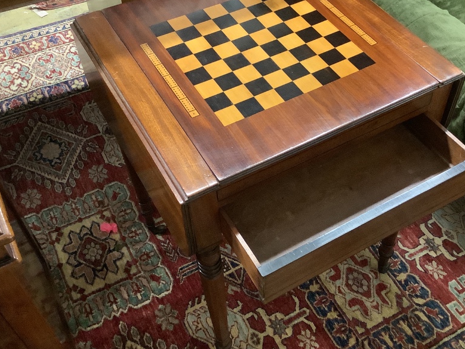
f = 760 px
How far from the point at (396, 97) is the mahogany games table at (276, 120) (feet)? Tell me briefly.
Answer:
About 0.7 feet apart.
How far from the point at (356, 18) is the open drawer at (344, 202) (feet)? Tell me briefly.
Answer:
About 1.3 feet apart.
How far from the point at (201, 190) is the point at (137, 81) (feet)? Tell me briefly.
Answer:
About 0.9 feet apart.
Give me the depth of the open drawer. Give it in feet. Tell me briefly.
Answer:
Roughly 4.7 feet.
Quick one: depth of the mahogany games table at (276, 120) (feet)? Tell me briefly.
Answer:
Depth: 4.5 feet.
